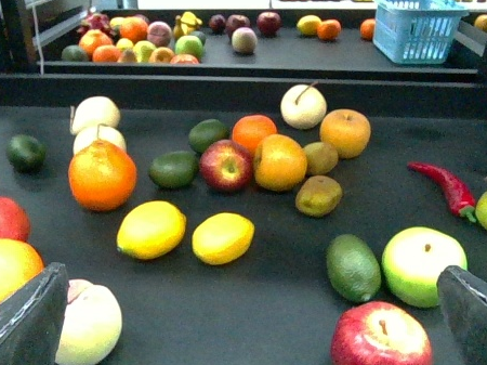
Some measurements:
Q1. Listing them right to left as the camera sees them, which should I name first, the red apple or the bright yellow oval lemon?
(A) the red apple
(B) the bright yellow oval lemon
A1. A

Q2. If the camera faces along -z, as in OpenGL, which would have the larger z coordinate, the bright yellow oval lemon or the red apple?
(A) the bright yellow oval lemon
(B) the red apple
A2. B

Q3. Towing the bright yellow oval lemon and the red apple away from the lens together, is the bright yellow oval lemon the trailing one?
(A) no
(B) yes
A3. A

Q4. If the red apple were pushed sideways until it fit snugly against the bright yellow oval lemon, which way would it travel in the photo, right or left?
(A) left
(B) right
A4. A

Q5. Where should a robot be, left or right of the pale peach, to pull it away from the side edge of the picture it's nearest?
(A) right
(B) left
A5. A

Q6. If pixel rows were numbered from the bottom of the photo upward, which of the bright yellow oval lemon or the red apple would sit on a higher-numbered row?
(A) the red apple
(B) the bright yellow oval lemon
A6. B

